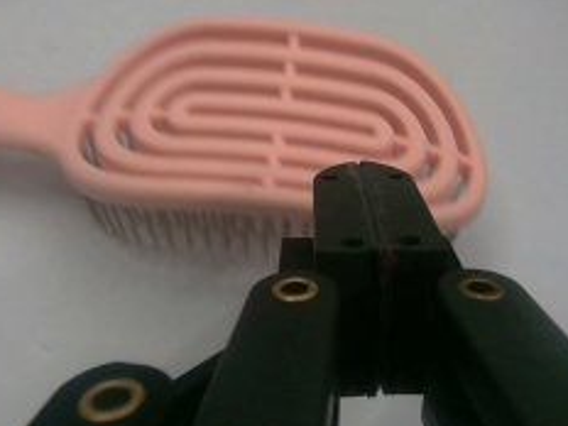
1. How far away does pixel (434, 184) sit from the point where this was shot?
5.6 inches.
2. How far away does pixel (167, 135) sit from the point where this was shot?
5.8 inches.
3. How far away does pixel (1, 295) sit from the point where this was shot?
5.8 inches.
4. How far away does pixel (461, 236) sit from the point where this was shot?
6.5 inches.
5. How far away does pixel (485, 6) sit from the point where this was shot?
10.4 inches.
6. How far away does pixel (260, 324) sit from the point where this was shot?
2.8 inches.
